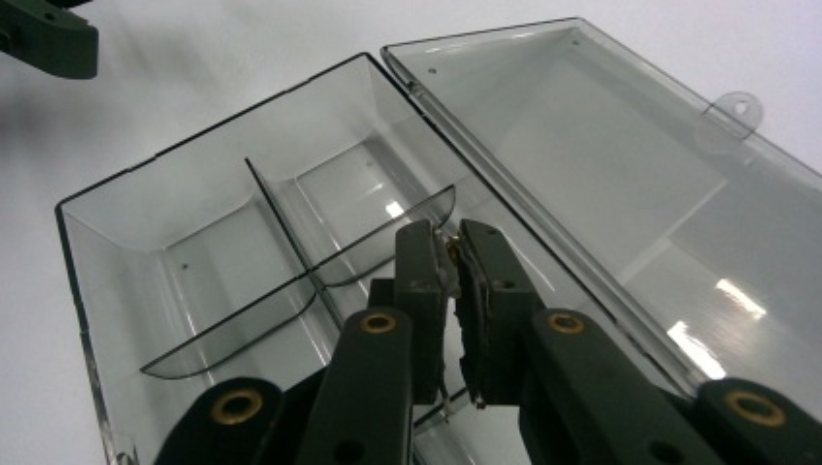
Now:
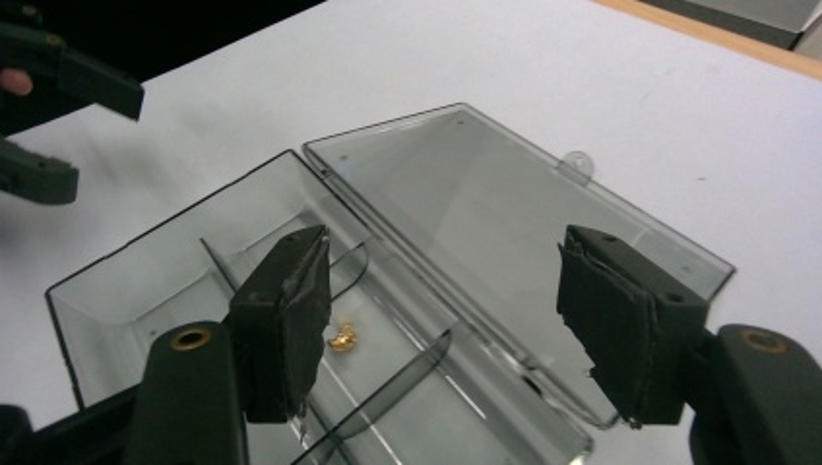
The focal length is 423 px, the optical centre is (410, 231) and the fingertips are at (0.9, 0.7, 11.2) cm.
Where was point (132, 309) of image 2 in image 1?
[162, 235]
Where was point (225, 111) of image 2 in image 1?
[281, 2]
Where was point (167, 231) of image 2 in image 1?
[207, 144]
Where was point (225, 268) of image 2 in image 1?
[273, 197]
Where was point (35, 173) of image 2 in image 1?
[43, 27]
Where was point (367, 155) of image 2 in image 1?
[460, 72]
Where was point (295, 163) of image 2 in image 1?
[370, 72]
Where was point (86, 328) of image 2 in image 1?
[105, 254]
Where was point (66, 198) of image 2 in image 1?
[85, 71]
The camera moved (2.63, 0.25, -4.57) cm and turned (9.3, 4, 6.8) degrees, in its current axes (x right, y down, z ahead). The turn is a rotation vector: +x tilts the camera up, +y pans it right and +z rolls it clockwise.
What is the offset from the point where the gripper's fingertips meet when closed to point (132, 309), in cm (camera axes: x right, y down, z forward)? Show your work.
In image 1: (162, 235)
Lens distortion: small
Corrected for the turn = (162, 235) rotated by (-9.3, -4, -6.8) degrees = (121, 339)
Shift in y = 339 - 309 = 30 px
Pixels from centre = 339 - 231 = 108 px
Depth = (focal length * move down - pixels from centre * move ahead) / shift = (423 * 0.25 - 108 * (-4.57)) / 30 = (105.75 - (-493.56)) / 30 = 599.31 / 30 = 20.0 cm
Right of the camera ~ -13.3 cm
Down from the camera ~ 3.7 cm
Offset = (right, down, depth) - fingertips = (-13.3, 3.7, 20.0) - (0.9, 0.7, 11.2) = (-14.2, 3.0, 8.8) cm
Between the fingers? no
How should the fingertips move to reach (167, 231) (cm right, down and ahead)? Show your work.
In image 1: (207, 144)
Lens distortion: small
Corrected for the turn = (207, 144) rotated by (-9.3, -4, -6.8) degrees = (168, 239)
Shift in y = 239 - 231 = 8 px, too small to triangulate
Estimated depth ~ 19.1 cm
Right of the camera = (x - centre x) * depth / focal length = (167 - 410) * 19.1 / 423 = -11.0 cm
Down from the camera = (y - centre y) * depth / focal length = (231 - 231) * 19.1 / 423 = 0.0 cm
Offset = (right, down, depth) - fingertips = (-11.0, 0.0, 19.1) - (0.9, 0.7, 11.2) = (-11.9, -0.7, 7.9) cm
Between the fingers? no
